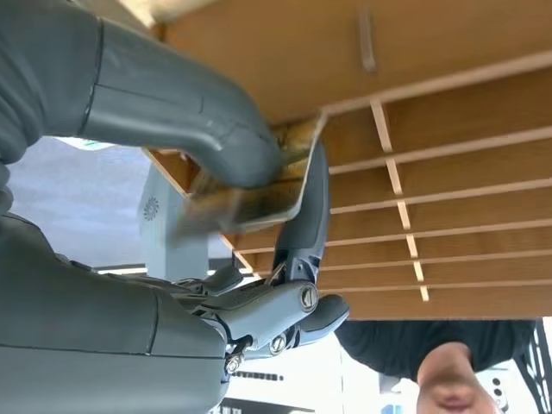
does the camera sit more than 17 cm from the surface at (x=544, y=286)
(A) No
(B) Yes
B
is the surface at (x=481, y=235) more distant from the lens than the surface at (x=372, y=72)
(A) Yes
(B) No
A
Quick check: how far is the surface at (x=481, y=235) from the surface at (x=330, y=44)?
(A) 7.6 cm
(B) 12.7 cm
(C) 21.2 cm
B
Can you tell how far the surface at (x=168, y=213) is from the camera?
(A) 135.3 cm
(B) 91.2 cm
A
